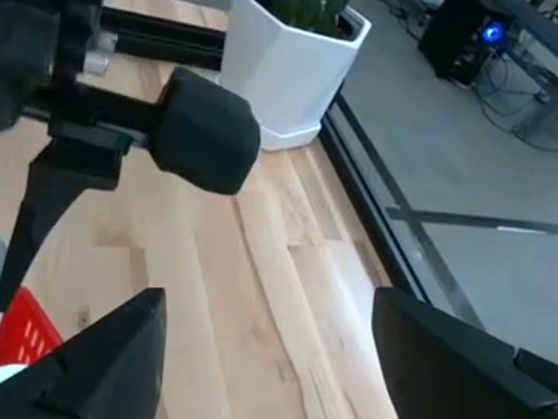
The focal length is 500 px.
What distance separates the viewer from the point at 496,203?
2.507 m

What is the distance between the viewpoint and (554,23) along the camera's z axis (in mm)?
3054

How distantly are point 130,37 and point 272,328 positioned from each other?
392 mm

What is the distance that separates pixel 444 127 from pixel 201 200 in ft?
8.729

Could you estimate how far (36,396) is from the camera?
0.192ft

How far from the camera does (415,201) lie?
2245 mm

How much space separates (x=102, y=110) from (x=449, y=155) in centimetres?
268.6

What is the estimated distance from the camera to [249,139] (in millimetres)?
172

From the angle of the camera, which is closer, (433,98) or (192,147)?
(192,147)

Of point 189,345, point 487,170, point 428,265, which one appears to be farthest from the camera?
point 487,170

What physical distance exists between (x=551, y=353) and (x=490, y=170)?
1.129 meters

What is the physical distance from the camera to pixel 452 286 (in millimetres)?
1921

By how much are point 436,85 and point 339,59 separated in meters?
3.041

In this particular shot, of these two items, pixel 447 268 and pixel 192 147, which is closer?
pixel 192 147

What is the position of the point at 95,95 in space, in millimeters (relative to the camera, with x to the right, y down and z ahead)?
(-65, -40, 173)

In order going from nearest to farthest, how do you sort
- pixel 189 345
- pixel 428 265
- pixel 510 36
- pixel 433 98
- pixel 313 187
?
pixel 189 345
pixel 313 187
pixel 428 265
pixel 433 98
pixel 510 36

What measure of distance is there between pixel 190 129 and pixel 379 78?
3.059 m

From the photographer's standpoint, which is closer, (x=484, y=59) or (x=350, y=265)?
(x=350, y=265)

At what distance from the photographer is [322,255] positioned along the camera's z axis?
18.47 inches

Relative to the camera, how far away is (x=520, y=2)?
10.420 feet

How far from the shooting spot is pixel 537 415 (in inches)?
2.43

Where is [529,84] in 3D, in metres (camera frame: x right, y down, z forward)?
(1.638, -0.820, 3.491)

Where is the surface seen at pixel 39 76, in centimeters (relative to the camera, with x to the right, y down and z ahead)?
(-5.3, -3.0, 10.8)
